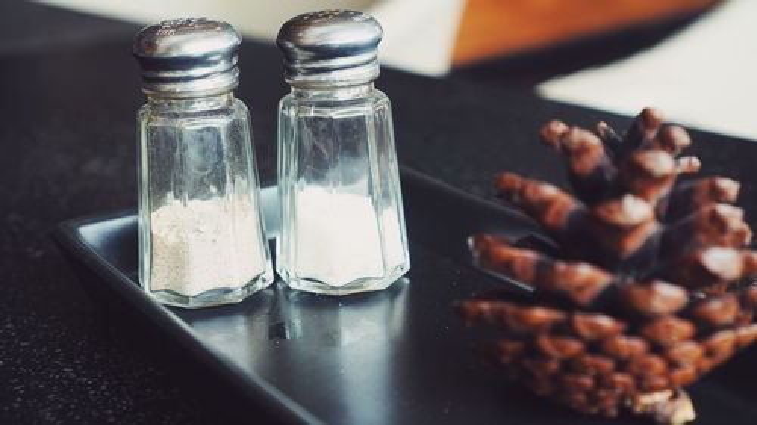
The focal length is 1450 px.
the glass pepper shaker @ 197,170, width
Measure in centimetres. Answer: 4.1 cm.
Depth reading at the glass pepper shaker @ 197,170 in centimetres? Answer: 52.2 cm.
